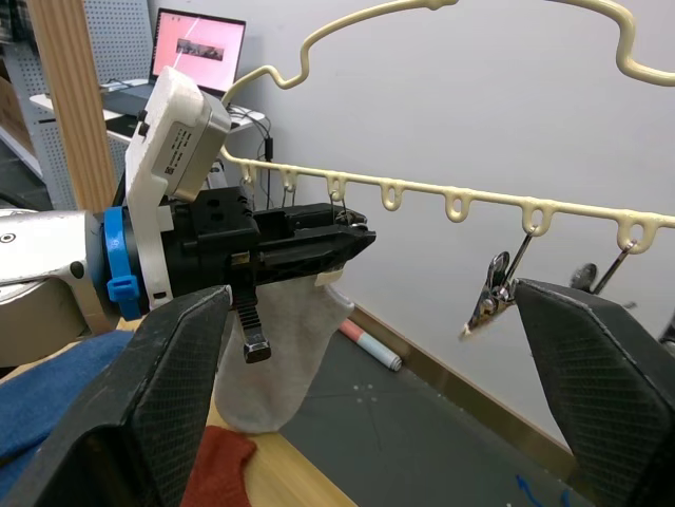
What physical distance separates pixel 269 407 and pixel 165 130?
0.265 metres

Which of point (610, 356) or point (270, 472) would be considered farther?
point (270, 472)

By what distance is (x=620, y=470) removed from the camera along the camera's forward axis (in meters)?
0.067

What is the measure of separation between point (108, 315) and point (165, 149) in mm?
84

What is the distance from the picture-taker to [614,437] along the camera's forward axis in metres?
0.069

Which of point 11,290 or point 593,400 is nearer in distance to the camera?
point 593,400

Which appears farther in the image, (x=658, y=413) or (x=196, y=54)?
(x=196, y=54)

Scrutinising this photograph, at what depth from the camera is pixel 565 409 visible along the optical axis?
8.2cm

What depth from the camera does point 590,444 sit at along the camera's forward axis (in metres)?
0.074

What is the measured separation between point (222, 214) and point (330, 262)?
0.061 meters

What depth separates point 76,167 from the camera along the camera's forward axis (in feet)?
1.390

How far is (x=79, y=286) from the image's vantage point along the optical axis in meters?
0.168

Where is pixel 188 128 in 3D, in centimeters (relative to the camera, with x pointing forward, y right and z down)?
(14.8, -5.4, -4.4)

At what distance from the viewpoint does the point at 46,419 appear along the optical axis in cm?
30.8

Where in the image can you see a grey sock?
(280,355)

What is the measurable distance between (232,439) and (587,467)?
1.028 feet

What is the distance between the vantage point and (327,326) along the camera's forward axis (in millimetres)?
304

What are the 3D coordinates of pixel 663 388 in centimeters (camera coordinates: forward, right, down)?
(6.1, 4.9, 2.0)
